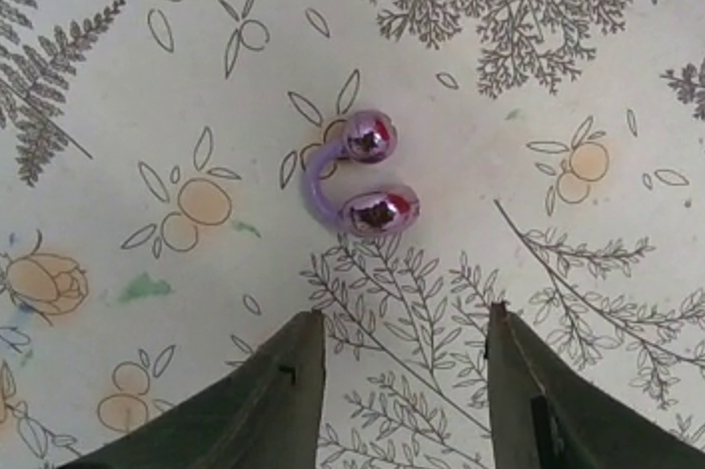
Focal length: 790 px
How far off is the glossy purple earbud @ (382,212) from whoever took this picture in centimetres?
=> about 19.2 centimetres
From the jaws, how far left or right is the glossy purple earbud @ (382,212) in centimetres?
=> 0.6 centimetres to the left
